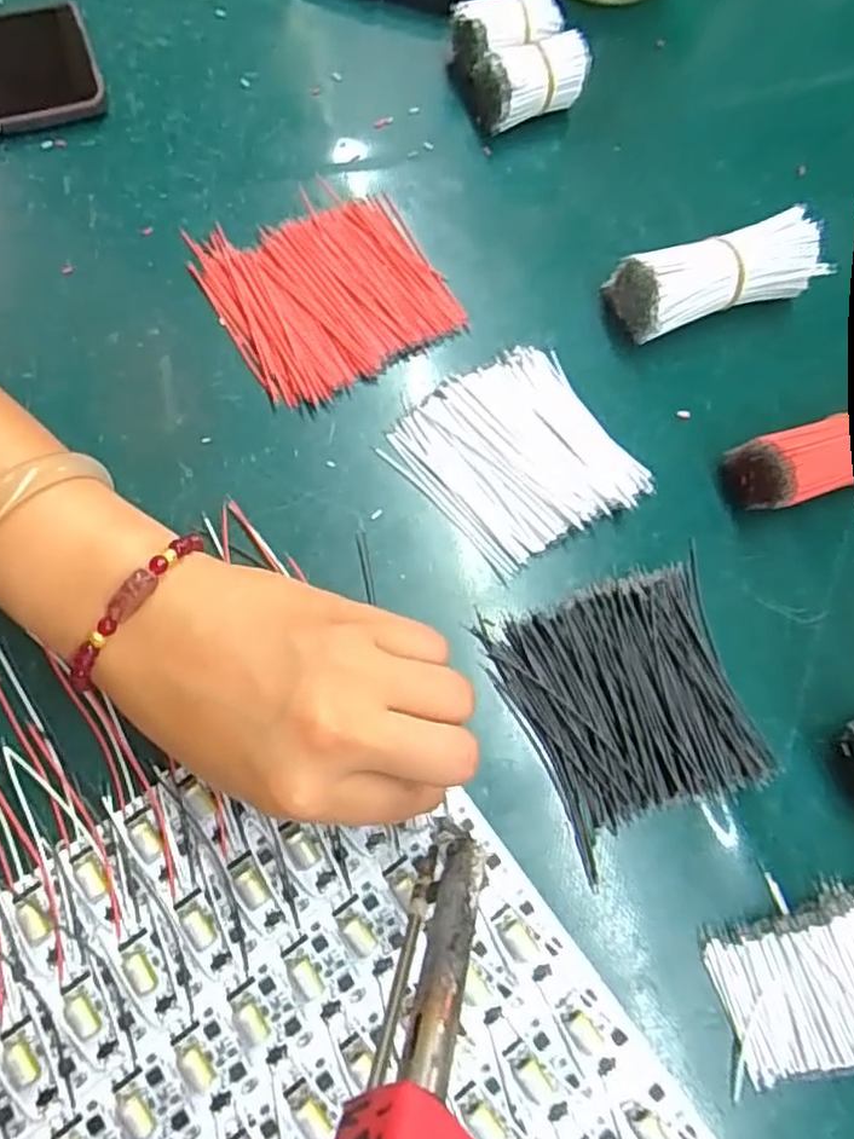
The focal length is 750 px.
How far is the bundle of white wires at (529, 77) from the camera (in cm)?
38.3
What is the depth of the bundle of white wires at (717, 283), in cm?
34.7
